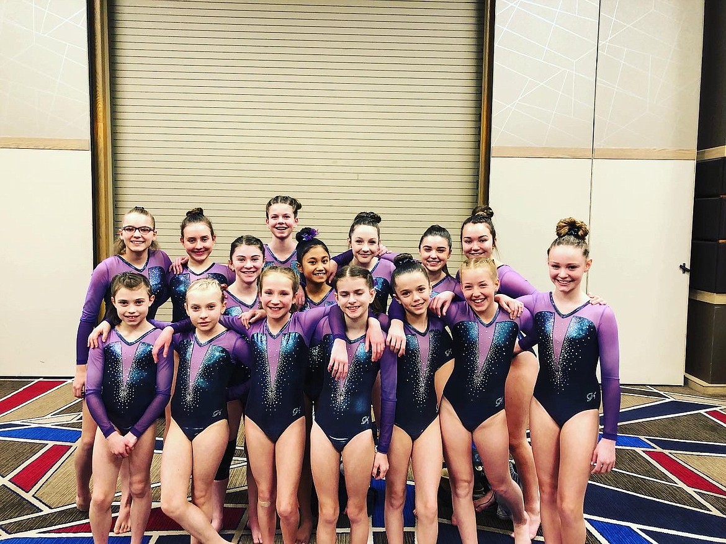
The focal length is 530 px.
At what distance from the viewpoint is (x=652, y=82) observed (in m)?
4.79

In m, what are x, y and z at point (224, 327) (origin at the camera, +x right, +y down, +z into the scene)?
(-0.60, 0.24, 2.31)

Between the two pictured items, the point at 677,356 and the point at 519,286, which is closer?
the point at 519,286

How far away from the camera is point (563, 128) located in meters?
4.79

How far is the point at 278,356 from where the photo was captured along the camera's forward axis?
2.21m

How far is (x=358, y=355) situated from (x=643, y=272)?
12.7 feet

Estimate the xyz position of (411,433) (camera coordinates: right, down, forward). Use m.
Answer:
(0.20, 0.66, 2.17)

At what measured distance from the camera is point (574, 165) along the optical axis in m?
4.82

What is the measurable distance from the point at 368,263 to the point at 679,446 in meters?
2.59

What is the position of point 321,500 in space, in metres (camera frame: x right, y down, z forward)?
(-0.16, 0.90, 2.10)

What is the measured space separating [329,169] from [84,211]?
7.43ft

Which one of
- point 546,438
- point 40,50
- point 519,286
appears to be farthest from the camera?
point 40,50

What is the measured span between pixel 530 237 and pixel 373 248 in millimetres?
2628

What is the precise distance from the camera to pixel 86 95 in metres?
4.69

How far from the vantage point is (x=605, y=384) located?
2.08 m

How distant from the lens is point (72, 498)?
9.21 ft

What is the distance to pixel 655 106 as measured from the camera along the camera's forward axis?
481cm

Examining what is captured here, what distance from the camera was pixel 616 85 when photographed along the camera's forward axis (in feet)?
15.7

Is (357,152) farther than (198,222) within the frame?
Yes

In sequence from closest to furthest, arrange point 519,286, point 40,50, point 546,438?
point 546,438 → point 519,286 → point 40,50

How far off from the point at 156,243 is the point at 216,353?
1.02 meters

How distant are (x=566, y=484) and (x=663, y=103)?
162 inches

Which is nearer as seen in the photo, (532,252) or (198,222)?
(198,222)
